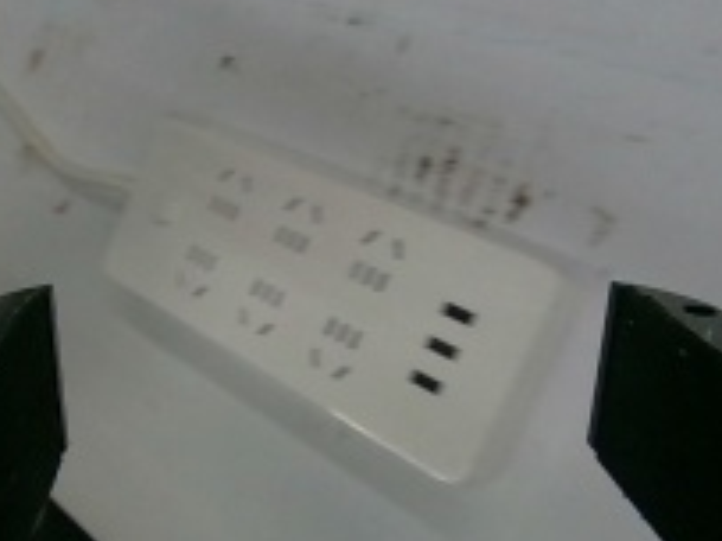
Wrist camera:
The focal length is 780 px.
Say the depth of point 126,48.
(1) 21 centimetres (2) 95 centimetres (3) 44 centimetres (4) 205 centimetres
Answer:
3
Say the depth of point 492,396.
(1) 28 centimetres (2) 45 centimetres (3) 11 centimetres (4) 17 centimetres
Answer:
1
Say the depth of the power strip at 336,322.
(1) 31 centimetres (2) 49 centimetres
Answer:
1
